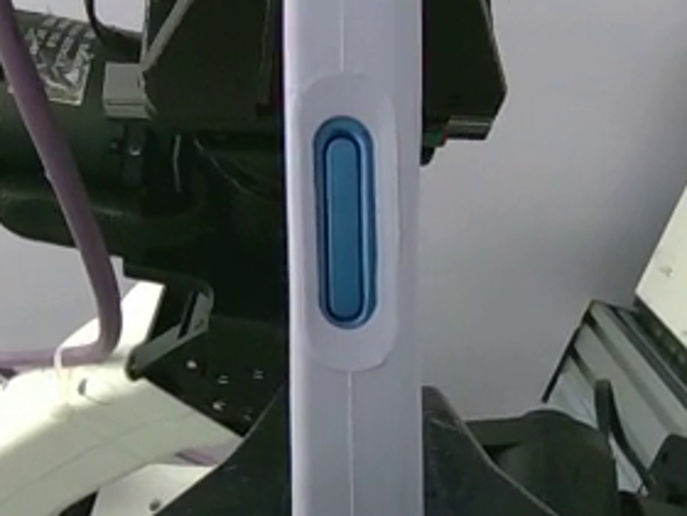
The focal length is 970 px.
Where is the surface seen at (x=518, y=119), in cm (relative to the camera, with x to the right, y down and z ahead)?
(12.5, -9.8, 68.7)

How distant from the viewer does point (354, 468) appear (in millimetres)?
89

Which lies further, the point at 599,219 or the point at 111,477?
the point at 599,219

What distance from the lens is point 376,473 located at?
8.9 cm

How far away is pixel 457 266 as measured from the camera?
2.367ft

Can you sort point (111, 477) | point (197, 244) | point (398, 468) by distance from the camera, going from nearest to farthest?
point (398, 468) < point (197, 244) < point (111, 477)

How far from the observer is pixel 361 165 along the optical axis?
0.090 meters

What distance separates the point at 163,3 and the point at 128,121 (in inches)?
3.22

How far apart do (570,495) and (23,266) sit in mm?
432

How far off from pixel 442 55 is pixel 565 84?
0.536m

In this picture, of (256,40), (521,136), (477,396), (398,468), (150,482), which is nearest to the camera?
(398,468)

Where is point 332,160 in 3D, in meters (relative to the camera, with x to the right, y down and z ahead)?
(-0.001, -0.009, 0.090)

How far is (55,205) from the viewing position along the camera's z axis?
298 millimetres

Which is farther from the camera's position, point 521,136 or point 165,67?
point 521,136

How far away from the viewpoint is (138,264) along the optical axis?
30.7 centimetres

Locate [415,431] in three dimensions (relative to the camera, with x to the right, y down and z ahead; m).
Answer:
(0.007, 0.016, 0.090)

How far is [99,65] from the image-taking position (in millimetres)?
275

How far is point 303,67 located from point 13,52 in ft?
0.630

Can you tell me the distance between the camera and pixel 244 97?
18.0 centimetres

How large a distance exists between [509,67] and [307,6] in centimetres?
60.6

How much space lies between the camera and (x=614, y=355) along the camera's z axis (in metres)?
0.675

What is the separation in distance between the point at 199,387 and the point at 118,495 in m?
0.178
